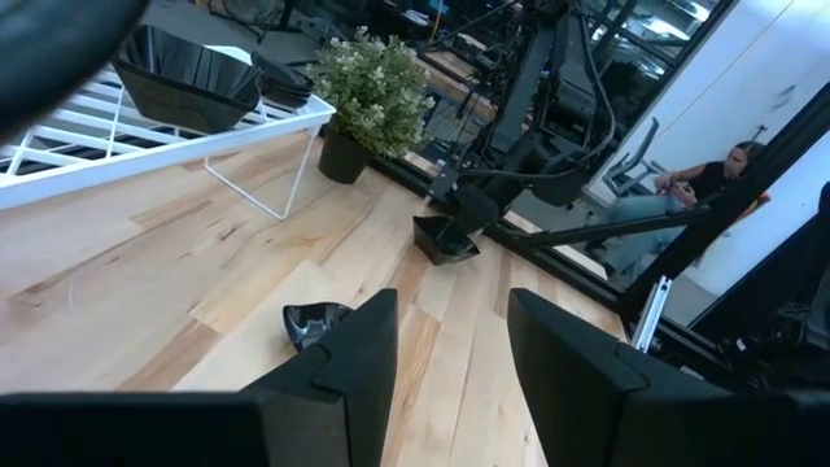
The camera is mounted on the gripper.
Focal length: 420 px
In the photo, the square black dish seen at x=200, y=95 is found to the left of the gripper.
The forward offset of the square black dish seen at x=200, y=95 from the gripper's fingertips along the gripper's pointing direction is eight inches.
